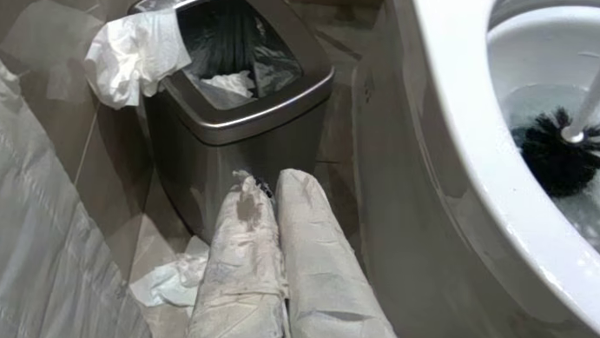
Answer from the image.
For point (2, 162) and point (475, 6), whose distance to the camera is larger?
point (475, 6)
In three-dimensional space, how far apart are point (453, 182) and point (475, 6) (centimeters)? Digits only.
17.1
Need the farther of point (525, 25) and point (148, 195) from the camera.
point (148, 195)
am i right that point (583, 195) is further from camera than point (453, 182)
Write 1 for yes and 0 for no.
1
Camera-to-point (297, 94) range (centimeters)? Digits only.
59.6
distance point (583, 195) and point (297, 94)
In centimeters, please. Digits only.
31.0
